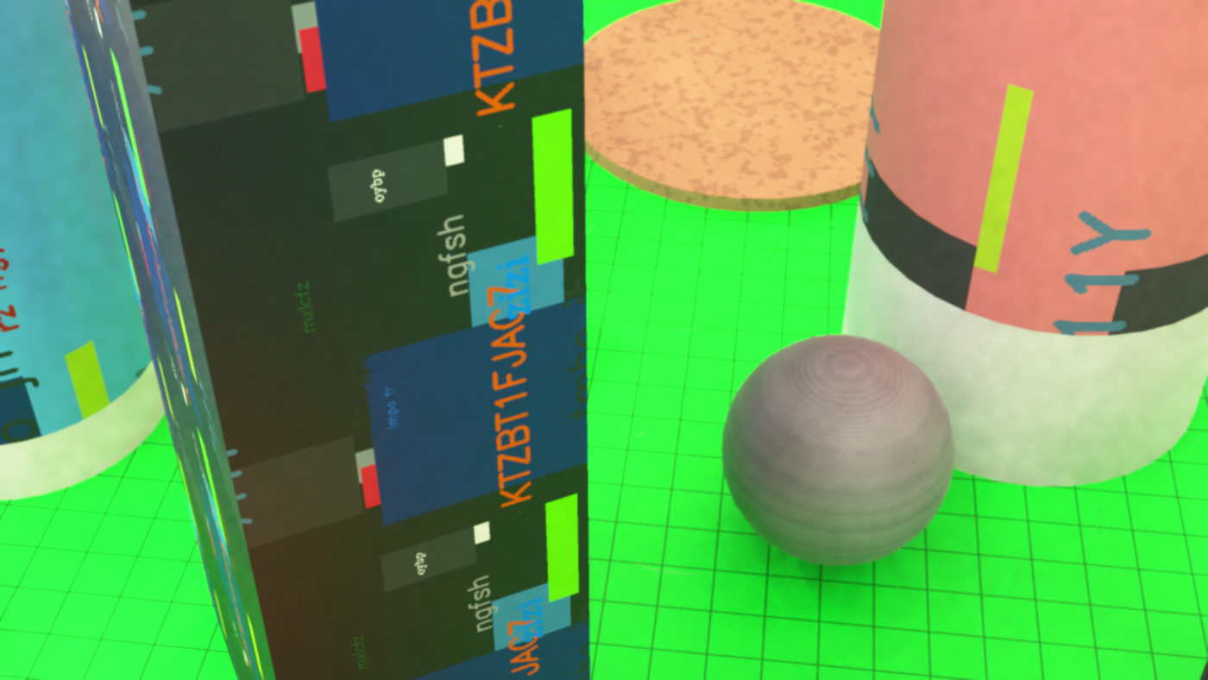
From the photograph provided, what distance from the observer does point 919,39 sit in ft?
0.935

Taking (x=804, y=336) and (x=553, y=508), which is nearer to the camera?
(x=553, y=508)

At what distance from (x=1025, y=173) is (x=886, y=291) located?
4.7cm

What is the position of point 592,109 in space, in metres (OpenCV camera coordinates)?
(-0.003, -0.059, 0.422)

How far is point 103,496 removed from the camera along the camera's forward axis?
325 millimetres

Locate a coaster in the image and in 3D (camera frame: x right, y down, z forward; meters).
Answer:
(732, 103), at (0.033, -0.061, 0.424)

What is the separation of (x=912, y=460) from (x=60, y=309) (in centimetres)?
15.7

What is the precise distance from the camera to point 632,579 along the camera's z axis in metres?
0.309

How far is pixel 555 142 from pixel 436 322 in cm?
2.3

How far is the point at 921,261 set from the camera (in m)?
0.308

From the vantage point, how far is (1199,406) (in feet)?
1.130

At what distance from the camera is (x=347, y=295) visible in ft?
0.523

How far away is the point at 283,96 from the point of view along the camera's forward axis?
5.62 inches

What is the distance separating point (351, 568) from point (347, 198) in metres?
0.050

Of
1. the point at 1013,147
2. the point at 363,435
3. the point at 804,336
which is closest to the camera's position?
the point at 363,435

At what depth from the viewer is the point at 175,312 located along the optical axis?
0.593ft

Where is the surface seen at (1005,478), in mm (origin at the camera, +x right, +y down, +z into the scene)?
(80, 28, 327)

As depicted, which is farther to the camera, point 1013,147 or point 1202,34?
point 1013,147
